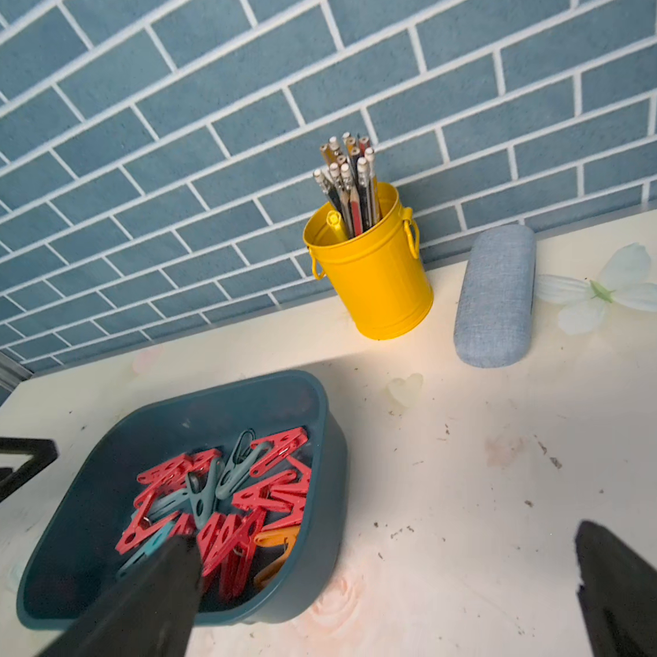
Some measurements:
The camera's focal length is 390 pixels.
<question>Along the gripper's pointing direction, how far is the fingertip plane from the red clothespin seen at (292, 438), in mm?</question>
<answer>~208 mm</answer>
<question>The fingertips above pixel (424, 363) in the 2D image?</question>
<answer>no</answer>
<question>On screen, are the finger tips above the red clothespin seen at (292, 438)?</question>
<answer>no</answer>
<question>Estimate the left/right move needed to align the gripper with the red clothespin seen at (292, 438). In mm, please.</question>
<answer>left 78 mm</answer>
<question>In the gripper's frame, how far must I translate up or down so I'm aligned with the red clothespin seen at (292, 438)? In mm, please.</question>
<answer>down 156 mm</answer>
